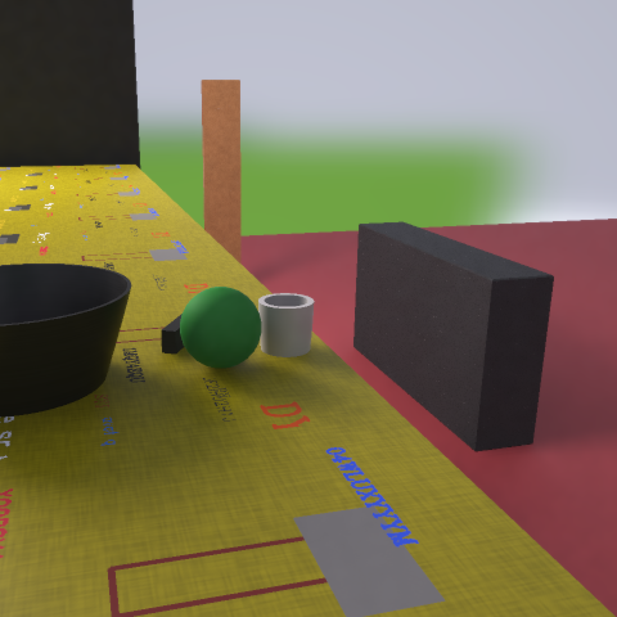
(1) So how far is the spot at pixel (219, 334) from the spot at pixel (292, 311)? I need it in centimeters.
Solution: 5.0
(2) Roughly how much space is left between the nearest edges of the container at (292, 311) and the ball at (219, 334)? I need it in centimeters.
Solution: 0.8
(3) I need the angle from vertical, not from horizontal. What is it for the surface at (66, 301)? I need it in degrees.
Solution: 18
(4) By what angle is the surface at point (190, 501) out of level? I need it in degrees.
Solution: 0
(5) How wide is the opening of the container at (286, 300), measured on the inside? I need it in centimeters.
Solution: 2.5
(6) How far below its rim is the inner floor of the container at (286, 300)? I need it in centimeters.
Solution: 2.4
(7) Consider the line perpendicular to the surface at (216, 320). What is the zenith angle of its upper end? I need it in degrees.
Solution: 63
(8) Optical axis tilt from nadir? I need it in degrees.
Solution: 73
